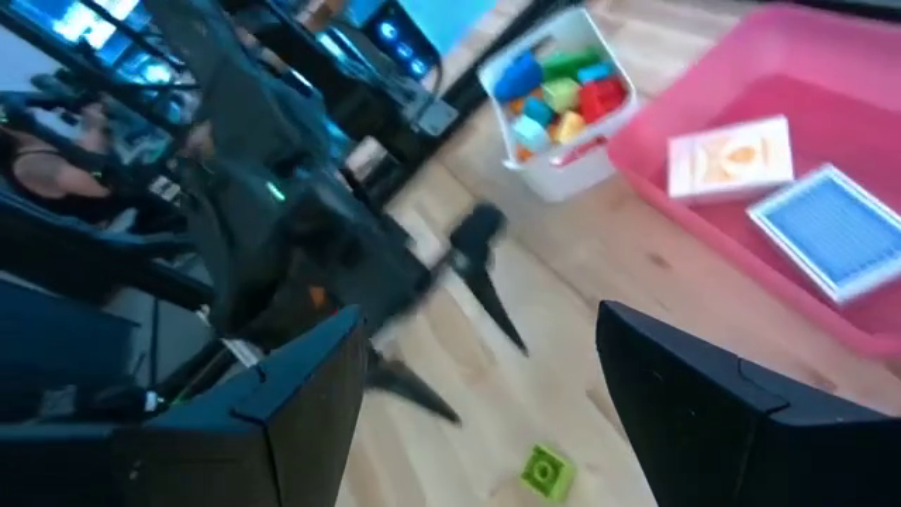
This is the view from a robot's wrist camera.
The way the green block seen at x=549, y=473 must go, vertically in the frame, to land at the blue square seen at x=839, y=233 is up.
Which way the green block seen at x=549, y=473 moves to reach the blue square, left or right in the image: right.
